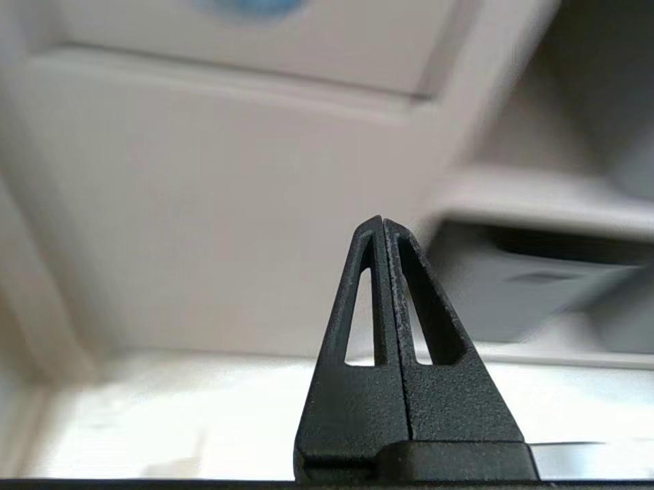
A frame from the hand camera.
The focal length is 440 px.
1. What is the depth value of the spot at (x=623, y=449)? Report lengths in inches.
31.0
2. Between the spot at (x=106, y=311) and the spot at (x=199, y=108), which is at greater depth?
spot at (x=106, y=311)
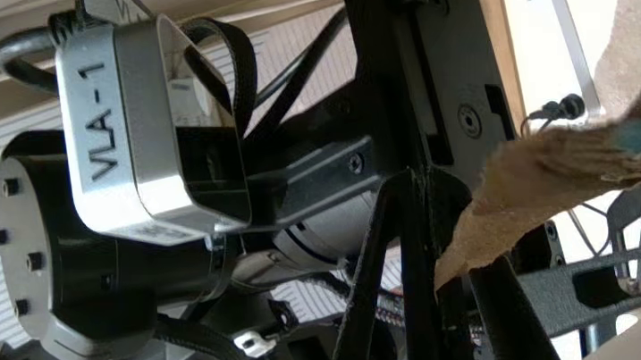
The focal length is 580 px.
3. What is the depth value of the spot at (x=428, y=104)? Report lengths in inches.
7.0
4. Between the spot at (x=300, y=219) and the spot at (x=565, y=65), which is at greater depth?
spot at (x=565, y=65)
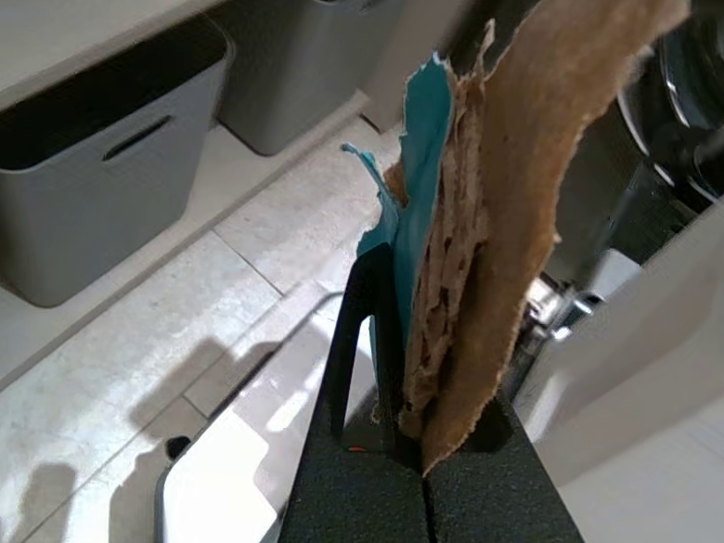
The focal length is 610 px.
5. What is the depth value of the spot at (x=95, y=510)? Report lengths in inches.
25.9
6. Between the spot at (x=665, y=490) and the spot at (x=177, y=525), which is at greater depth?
spot at (x=177, y=525)
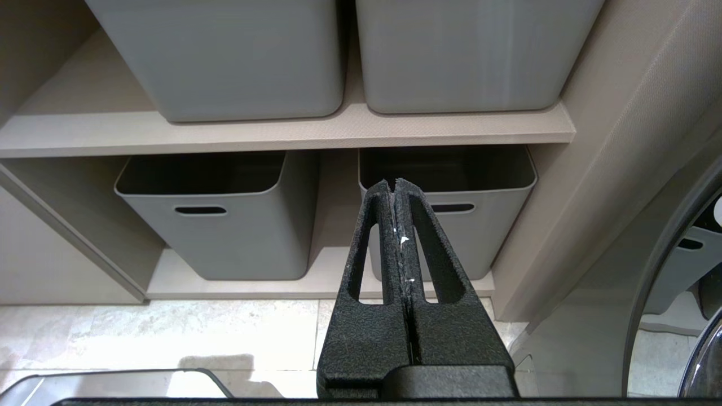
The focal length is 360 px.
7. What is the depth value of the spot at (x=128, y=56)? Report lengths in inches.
15.2
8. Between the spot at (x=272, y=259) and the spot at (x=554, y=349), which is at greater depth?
spot at (x=272, y=259)
